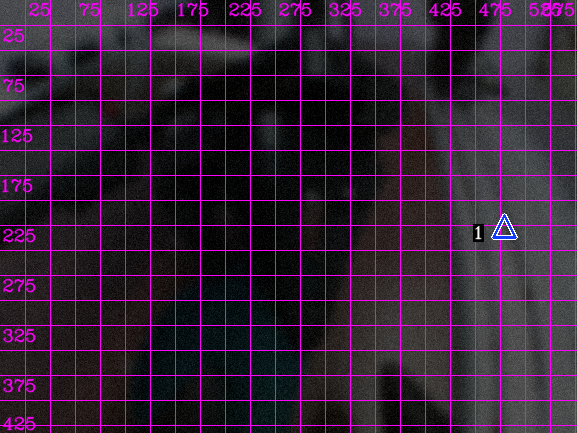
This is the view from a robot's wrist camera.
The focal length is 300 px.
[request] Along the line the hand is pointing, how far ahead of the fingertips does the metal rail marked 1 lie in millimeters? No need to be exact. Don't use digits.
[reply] One hundred four millimetres
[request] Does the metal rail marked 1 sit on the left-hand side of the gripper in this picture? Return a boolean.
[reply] False
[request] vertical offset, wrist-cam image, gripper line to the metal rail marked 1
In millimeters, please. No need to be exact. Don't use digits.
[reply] Up nine millimetres
